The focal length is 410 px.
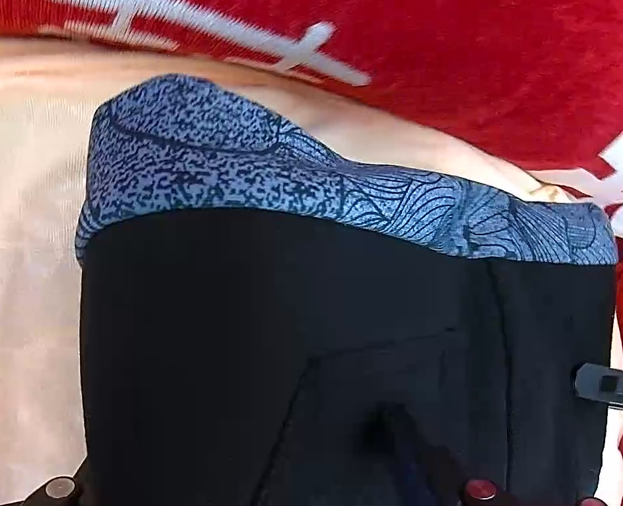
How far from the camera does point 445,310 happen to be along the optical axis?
0.523ft

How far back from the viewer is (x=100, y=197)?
10.5 centimetres

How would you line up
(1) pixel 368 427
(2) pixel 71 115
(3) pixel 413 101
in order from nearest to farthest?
(1) pixel 368 427 → (2) pixel 71 115 → (3) pixel 413 101

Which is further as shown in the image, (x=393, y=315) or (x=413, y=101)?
(x=413, y=101)

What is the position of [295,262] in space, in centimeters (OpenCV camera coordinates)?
(-0.5, 0.3, 12.4)

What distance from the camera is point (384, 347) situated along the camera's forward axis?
137mm

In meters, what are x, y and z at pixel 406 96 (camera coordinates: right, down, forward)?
(0.053, -0.087, 0.212)

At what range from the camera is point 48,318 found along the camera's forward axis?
144mm

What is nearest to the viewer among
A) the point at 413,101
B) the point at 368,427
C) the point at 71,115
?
the point at 368,427

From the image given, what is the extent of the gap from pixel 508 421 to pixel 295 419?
0.116m

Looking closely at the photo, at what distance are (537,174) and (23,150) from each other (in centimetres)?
37.9

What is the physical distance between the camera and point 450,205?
0.174 metres

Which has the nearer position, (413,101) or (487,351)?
(487,351)

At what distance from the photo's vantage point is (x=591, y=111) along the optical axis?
0.748ft

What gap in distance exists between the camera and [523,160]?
303 millimetres

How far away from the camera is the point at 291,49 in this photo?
0.168 meters

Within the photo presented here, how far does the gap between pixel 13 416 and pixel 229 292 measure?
114mm

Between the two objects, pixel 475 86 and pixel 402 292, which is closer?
pixel 402 292

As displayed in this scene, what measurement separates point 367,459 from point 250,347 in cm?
5.6

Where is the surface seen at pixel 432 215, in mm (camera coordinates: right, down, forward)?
(50, -16, 165)

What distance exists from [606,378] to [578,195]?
0.832 feet

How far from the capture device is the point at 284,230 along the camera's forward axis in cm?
12.4

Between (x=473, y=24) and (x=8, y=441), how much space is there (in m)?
0.280
